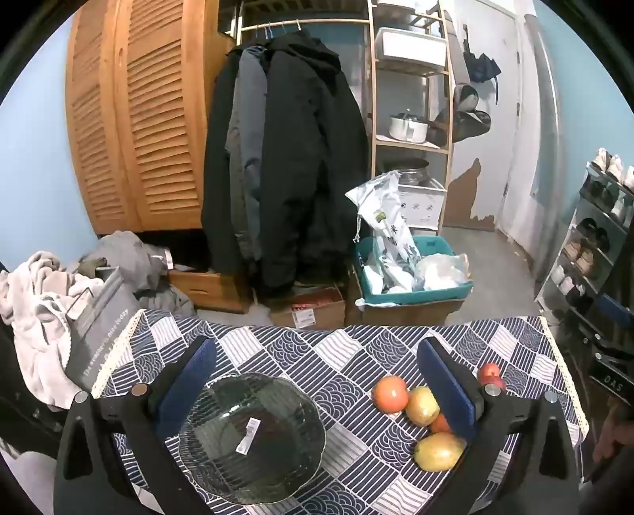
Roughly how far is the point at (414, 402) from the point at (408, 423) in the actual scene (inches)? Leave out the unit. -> 2.1
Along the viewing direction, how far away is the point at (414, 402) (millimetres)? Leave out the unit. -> 332
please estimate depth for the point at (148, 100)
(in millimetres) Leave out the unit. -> 497
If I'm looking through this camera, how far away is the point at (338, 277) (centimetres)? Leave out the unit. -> 98.3
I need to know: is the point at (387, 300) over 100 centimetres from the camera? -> No.
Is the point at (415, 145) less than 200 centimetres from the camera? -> Yes.
